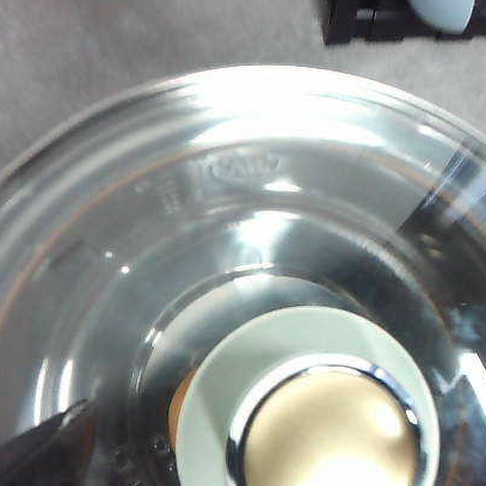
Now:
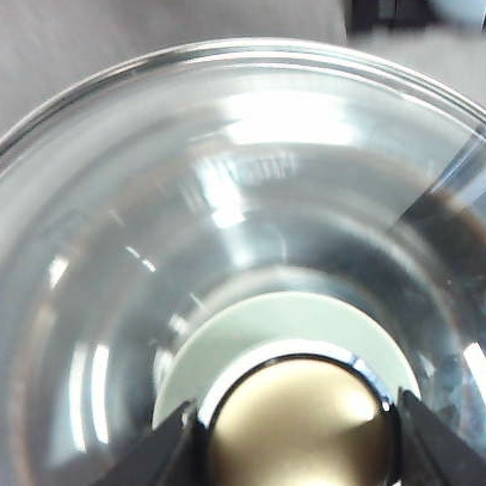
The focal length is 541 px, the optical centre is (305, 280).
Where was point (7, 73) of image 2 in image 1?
out of view
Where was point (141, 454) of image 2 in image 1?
on the gripper
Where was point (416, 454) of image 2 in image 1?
on the gripper
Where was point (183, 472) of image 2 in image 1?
on the gripper
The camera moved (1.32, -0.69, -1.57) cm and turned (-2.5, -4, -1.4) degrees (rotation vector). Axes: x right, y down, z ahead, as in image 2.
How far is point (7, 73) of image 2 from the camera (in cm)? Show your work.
Same point in image 1: out of view, so can't triangulate
Depth by eye: about 33.9 cm
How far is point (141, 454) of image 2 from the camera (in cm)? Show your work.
Same point in image 1: it moves with the camera, so can't triangulate
Depth by eye: about 9.7 cm
